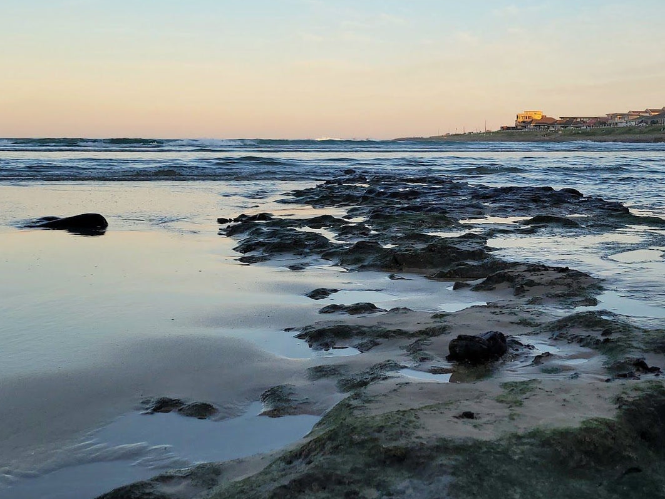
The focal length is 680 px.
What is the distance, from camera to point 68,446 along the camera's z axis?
2.78 metres

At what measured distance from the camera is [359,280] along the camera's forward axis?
5.95 meters

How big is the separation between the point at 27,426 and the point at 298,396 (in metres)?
1.12

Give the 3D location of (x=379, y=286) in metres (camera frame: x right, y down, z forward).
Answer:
(0.40, 0.30, 5.66)

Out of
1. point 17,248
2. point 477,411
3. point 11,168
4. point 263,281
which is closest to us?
point 477,411

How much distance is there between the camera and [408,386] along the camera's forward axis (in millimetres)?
3027

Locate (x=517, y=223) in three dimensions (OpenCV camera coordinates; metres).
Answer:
(2.79, -0.40, 10.05)

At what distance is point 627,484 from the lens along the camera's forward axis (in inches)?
83.7

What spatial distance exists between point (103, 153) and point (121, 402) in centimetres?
3780

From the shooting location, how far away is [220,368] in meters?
3.65

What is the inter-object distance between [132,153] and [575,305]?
37086 millimetres

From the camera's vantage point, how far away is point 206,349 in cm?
399

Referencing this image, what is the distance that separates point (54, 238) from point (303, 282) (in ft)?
13.0

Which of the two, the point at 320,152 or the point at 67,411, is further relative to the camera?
the point at 320,152

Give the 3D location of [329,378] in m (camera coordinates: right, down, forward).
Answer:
(-0.01, 0.64, 3.41)

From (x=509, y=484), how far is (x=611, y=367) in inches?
51.9

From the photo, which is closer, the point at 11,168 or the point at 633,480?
the point at 633,480

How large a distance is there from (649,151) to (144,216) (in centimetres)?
4395

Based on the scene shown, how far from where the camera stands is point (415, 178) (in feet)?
64.8

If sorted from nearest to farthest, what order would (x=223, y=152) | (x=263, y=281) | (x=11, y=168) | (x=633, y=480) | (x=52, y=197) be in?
1. (x=633, y=480)
2. (x=263, y=281)
3. (x=52, y=197)
4. (x=11, y=168)
5. (x=223, y=152)

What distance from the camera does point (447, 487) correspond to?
2.03 m

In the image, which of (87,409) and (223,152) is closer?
(87,409)

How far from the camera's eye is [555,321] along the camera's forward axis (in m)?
4.09
